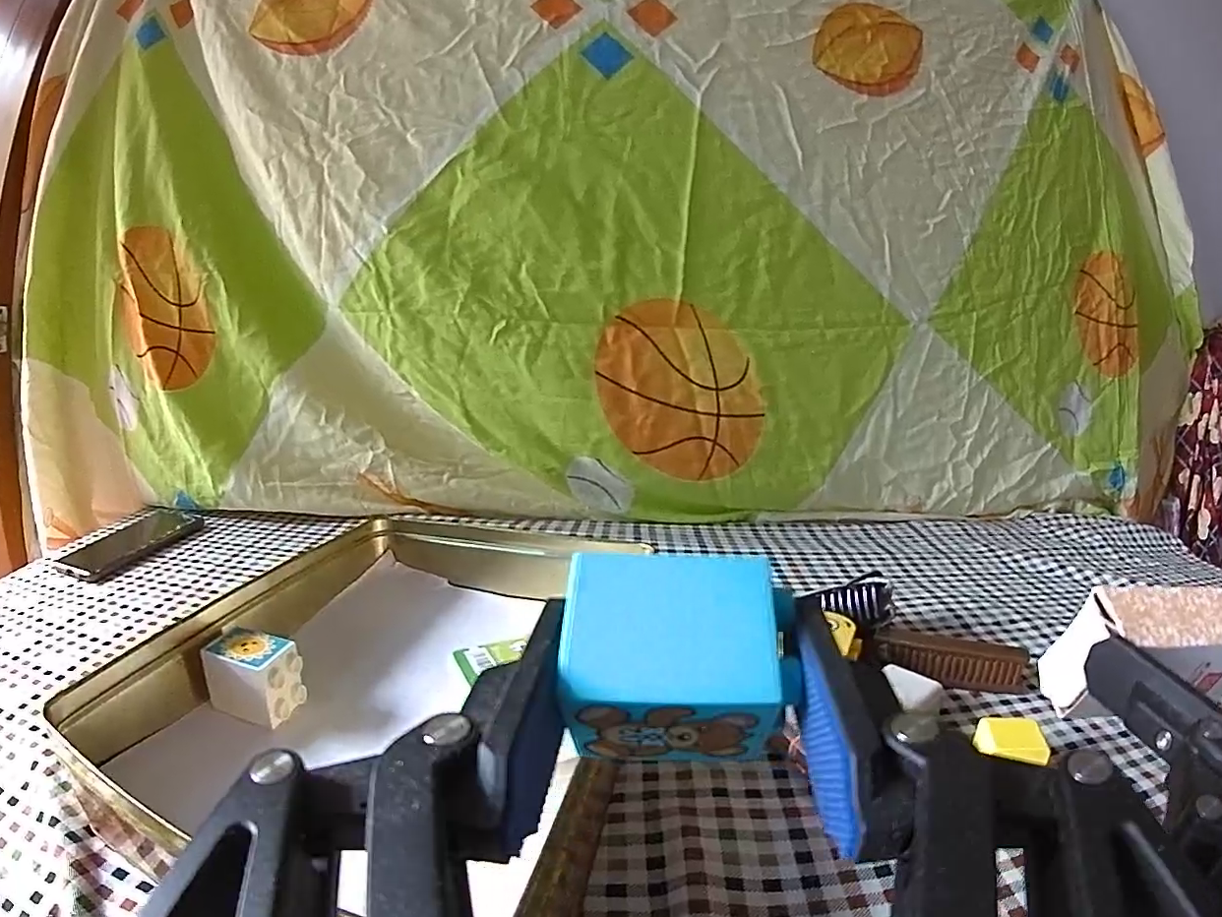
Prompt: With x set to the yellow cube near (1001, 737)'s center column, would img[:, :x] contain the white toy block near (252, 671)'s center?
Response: yes

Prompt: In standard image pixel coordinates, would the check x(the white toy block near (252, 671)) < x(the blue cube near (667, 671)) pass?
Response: yes

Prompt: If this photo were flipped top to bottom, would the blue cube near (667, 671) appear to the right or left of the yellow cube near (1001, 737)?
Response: left

